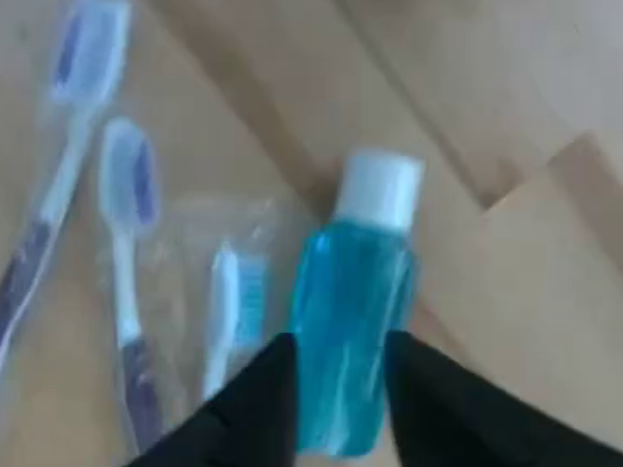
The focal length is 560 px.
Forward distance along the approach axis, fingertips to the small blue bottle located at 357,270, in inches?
Roughly 1.7 inches.
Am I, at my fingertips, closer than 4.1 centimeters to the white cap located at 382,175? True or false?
false
